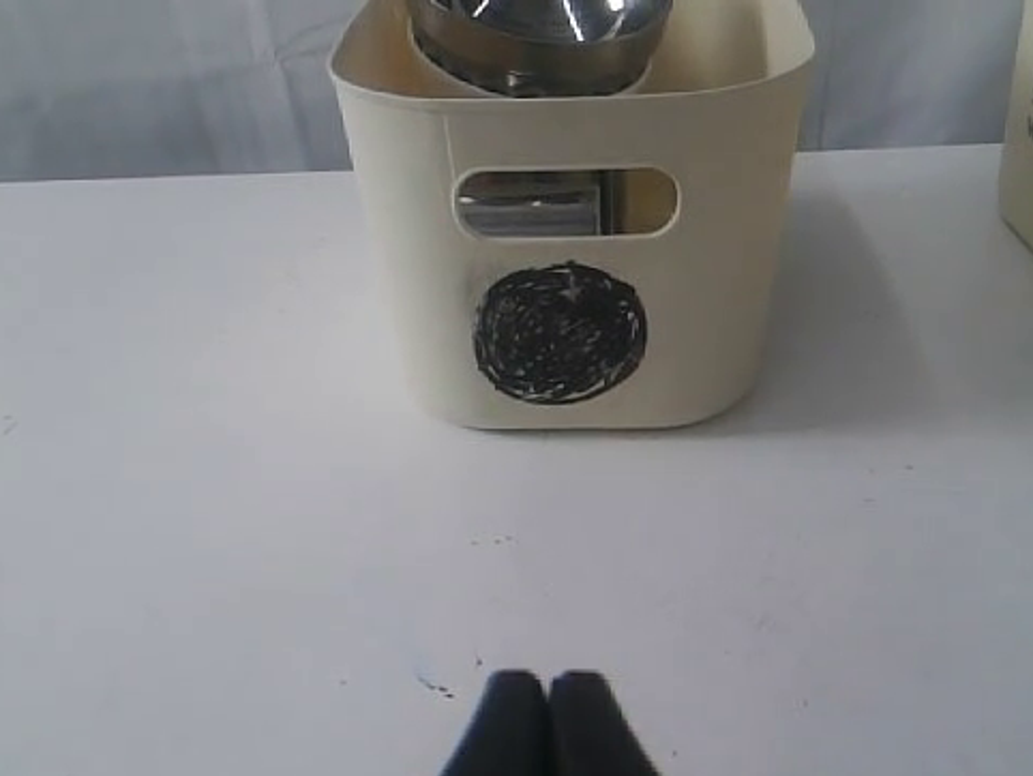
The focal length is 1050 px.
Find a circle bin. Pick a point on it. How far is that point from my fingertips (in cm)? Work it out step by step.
Where the fingertips would meet: pixel (547, 748), depth ≈ 12.0 cm
Circle bin: pixel (575, 247), depth ≈ 38.1 cm
Forward = object depth - fingertip depth = 38.1 - 12.0 = 26.1 cm
Right of the fingertips ≈ 1.4 cm
Down from the fingertips ≈ -11.1 cm
Total distance = sqrt(forward^2 + right^2 + down^2) = sqrt(26.1^2 + 1.4^2 + (-11.1)^2) = 28.4 cm
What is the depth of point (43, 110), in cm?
74.0
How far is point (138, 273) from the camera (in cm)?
59.0
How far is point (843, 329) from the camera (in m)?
0.506
